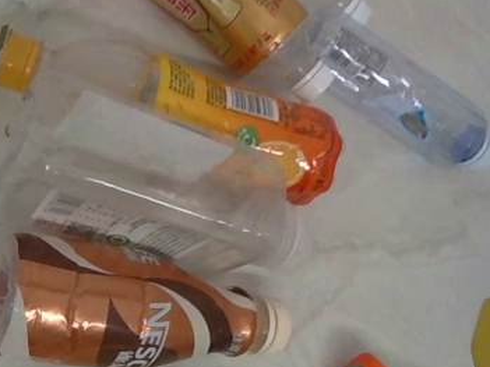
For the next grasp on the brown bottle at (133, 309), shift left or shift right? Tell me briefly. For alignment with the brown bottle at (133, 309), the direction of travel is left.
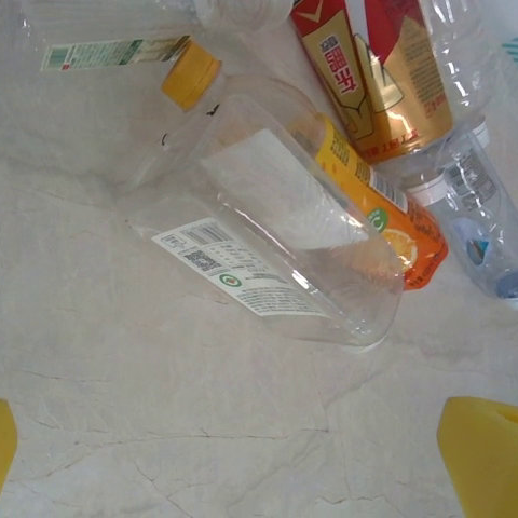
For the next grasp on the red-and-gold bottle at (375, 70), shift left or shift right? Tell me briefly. For alignment with the red-and-gold bottle at (375, 70), the direction of travel is right.
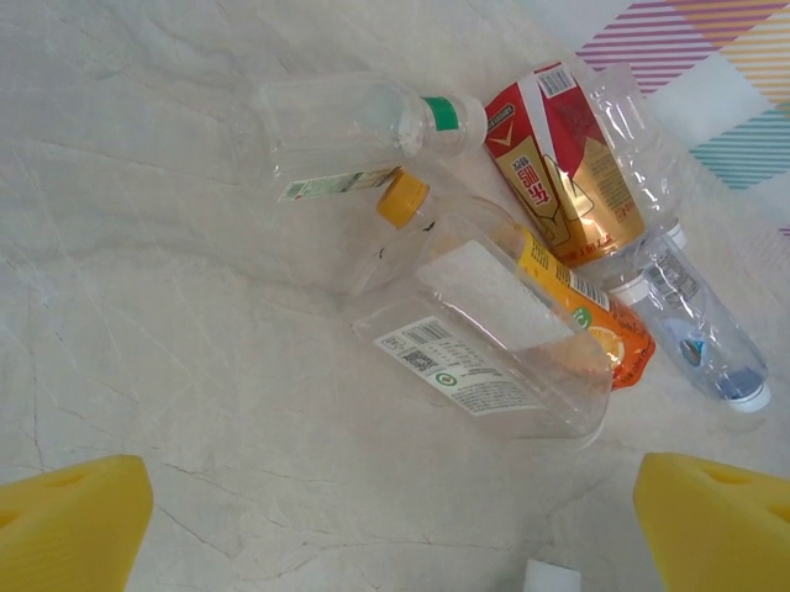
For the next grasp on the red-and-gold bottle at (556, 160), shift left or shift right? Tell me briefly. For alignment with the red-and-gold bottle at (556, 160), the direction of travel is right.
